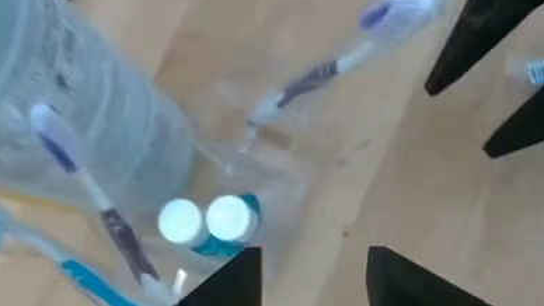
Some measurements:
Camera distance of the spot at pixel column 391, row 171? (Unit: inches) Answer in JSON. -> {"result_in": 12.0}
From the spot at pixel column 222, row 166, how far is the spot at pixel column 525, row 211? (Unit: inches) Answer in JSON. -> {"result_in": 8.0}
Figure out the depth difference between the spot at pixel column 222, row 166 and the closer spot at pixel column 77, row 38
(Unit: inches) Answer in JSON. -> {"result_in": 5.3}
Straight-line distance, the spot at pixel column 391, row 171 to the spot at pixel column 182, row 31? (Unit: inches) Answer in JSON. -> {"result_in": 7.7}
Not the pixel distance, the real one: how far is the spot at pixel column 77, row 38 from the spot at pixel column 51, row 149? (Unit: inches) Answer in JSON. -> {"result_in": 2.1}
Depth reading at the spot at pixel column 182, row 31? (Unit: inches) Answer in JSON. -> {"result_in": 14.4}
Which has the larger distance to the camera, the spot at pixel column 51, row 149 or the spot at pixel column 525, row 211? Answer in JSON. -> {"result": "spot at pixel column 525, row 211"}
